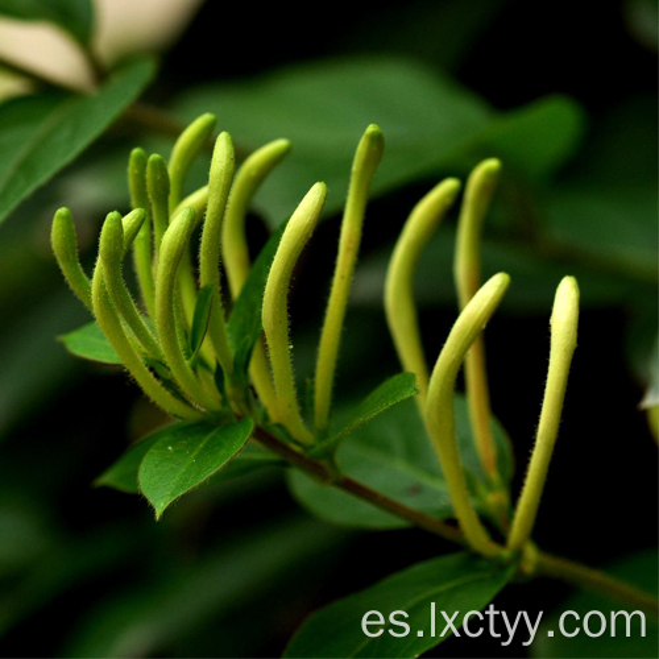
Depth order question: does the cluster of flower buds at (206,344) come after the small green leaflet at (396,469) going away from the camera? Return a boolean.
false
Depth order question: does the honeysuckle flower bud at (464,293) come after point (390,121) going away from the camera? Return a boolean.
false
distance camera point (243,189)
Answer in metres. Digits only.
0.132
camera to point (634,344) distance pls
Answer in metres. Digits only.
0.190
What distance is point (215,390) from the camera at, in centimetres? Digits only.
12.4
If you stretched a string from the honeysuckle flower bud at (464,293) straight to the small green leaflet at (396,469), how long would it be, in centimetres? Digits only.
2.3
